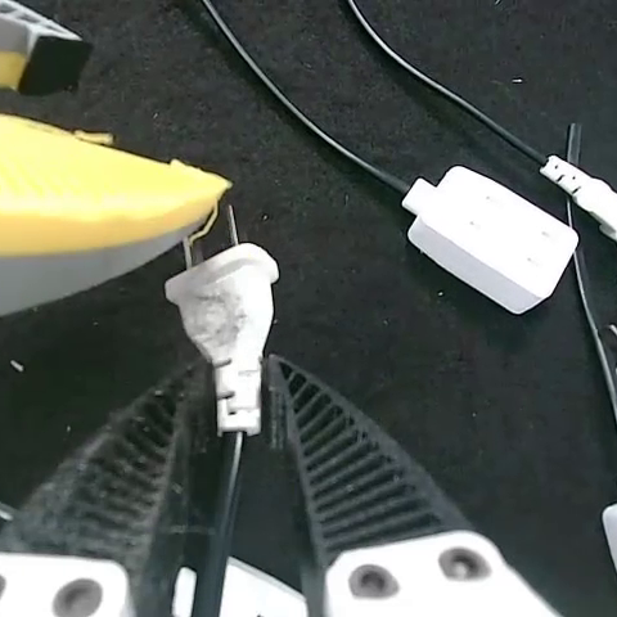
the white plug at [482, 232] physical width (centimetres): 3.2
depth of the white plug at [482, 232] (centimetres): 18.9
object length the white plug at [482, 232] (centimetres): 5.5
